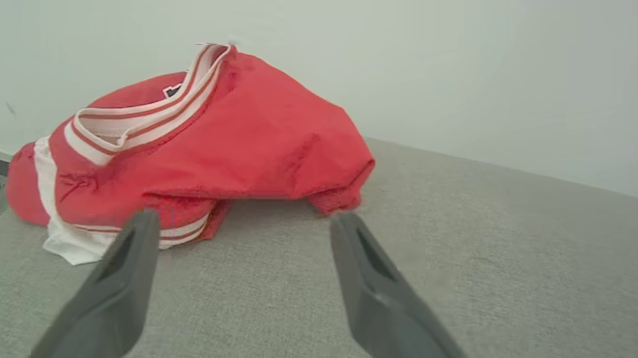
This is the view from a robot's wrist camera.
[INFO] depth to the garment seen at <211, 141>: 30.8 centimetres
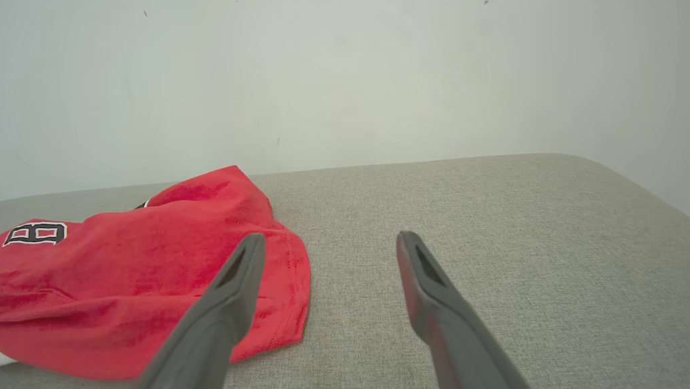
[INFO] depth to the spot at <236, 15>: 59.9 centimetres
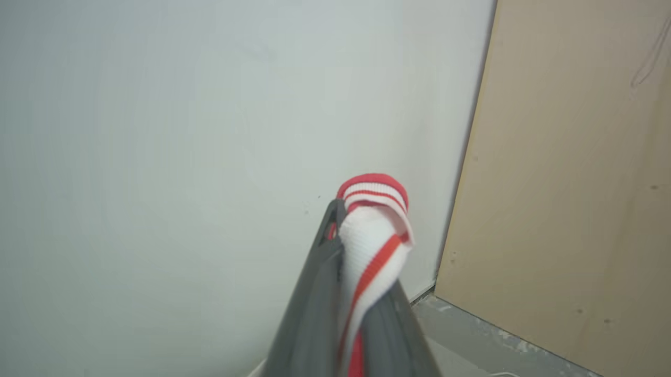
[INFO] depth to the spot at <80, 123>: 24.1 centimetres
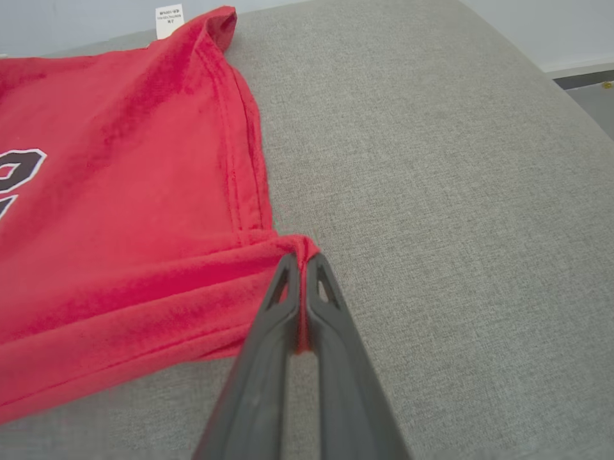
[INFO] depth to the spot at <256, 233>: 16.3 centimetres
